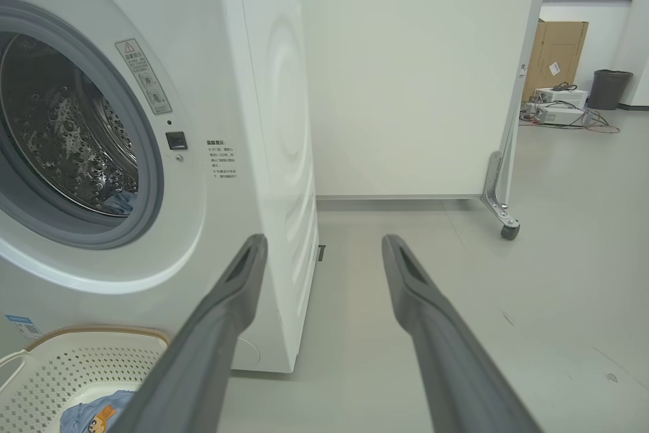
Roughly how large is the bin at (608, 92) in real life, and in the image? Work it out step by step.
Physical span ≈ 26.7 cm
Endpoints: (605, 109), (614, 71)
Span in the image = √((614 - 605)² + (109 - 71)²) = 39 px
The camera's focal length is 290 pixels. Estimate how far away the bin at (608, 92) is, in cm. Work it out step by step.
Distance = focal length × physical span / span in the image = 290 × 26.7 / 39 = 198.5 cm
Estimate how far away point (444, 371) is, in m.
0.06
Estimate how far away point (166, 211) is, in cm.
41.2
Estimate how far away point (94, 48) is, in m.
0.32
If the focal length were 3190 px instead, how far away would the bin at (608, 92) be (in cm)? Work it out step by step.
Distance = focal length × physical span / span in the image = 3190 × 26.7 / 39 = 2183.9 cm
